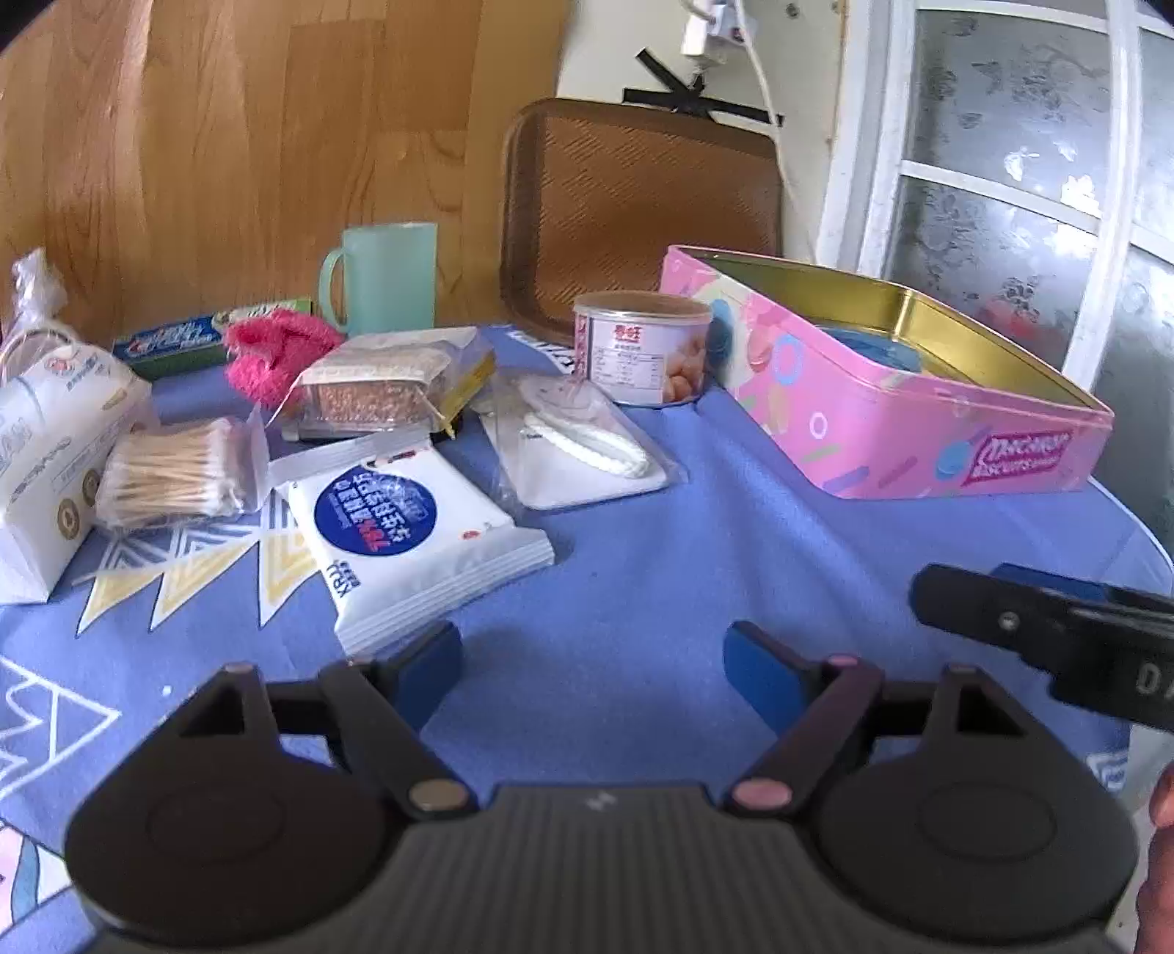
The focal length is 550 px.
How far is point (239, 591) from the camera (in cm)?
16.2
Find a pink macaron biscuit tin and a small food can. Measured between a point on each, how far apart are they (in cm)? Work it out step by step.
Pink macaron biscuit tin: pixel (882, 392), depth ≈ 22.1 cm
Small food can: pixel (637, 343), depth ≈ 29.6 cm
Difference across the image ≈ 11.4 cm
Depth difference = 29.6 − 22.1 = 7.5 cm
Total distance = √(difference across the image² + depth difference²) = √(11.4² + 7.5²) = 13.6 cm
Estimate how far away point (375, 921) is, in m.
0.04
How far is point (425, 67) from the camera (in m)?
0.36
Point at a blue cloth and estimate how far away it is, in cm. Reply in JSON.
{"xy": [593, 660], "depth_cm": 16.0}
